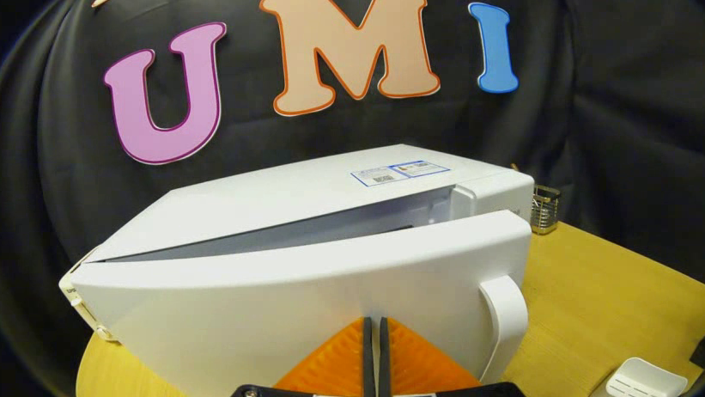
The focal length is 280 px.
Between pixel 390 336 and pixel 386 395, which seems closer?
pixel 386 395

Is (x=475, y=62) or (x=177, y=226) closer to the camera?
(x=177, y=226)

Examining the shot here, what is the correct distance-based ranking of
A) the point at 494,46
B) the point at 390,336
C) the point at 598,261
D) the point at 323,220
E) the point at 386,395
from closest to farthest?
the point at 386,395 < the point at 390,336 < the point at 323,220 < the point at 598,261 < the point at 494,46

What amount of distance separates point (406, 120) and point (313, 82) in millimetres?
204

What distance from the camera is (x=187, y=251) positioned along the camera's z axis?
0.507 feet

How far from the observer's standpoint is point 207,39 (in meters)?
0.385

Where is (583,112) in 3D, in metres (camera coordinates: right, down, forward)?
(0.723, -0.320, 0.600)

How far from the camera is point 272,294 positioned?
115 millimetres

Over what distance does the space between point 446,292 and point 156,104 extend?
0.578 meters

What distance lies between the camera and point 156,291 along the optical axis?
10.7 cm

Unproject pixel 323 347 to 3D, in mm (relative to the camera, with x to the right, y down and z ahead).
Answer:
(-14, 74, 104)

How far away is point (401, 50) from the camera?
473 mm

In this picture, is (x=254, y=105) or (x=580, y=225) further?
(x=580, y=225)

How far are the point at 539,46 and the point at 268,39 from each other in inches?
27.26

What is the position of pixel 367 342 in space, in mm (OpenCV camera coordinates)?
(6, 73, 108)

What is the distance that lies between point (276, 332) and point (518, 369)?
282mm

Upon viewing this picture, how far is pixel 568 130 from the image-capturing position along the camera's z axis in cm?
65.4

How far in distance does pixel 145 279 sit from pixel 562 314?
18.11 inches

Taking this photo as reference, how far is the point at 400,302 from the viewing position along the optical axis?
12.8 centimetres

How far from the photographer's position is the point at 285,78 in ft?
1.465

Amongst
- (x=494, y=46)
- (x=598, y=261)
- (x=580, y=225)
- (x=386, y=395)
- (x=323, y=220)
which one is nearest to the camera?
(x=386, y=395)

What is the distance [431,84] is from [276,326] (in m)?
0.557

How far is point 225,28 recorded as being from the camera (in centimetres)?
38.6
